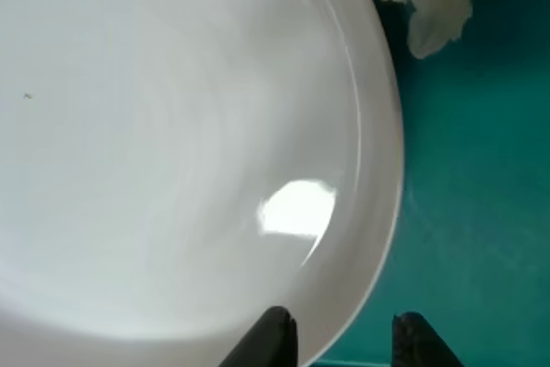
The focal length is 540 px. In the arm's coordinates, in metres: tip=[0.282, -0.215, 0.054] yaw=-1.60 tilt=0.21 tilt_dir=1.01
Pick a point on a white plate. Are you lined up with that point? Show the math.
White plate: at (111, 137)
Going straight down, the gripper lands at: (373, 222)
Error right in the image ≈ -0.073 m
Error up in the image ≈ 0.016 m
Image right, in the arm's axes = (cos(yaw), sin(yaw)) = (cos(-1.60), sin(-1.60)) = (-0.029, -1.000)
Image up, in the arm's axes = (-sin(yaw), cos(yaw)) = (1.000, -0.029)
Move = error right * image right + error up * image up = -0.073 * (-0.029, -1.000) + 0.016 * (1.000, -0.029) = (0.018, 0.073) m
Target = tip + move = (0.282, -0.215) + (0.018, 0.073) = (0.300, -0.142) m
Length of the move = sqrt(0.018^2 + 0.073^2) = 0.075 m
Lined up (within 0.02 m)? 0.075 >= 0.02, so no
